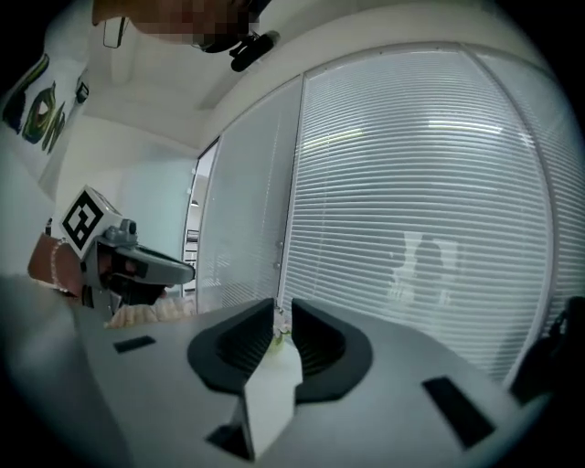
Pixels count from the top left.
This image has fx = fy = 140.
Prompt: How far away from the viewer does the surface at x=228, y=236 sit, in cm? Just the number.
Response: 91

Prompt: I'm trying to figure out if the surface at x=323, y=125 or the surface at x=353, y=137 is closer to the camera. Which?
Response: surface at x=353, y=137

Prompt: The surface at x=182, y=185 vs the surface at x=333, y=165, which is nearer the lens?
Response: surface at x=333, y=165

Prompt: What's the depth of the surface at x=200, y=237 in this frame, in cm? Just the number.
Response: 125

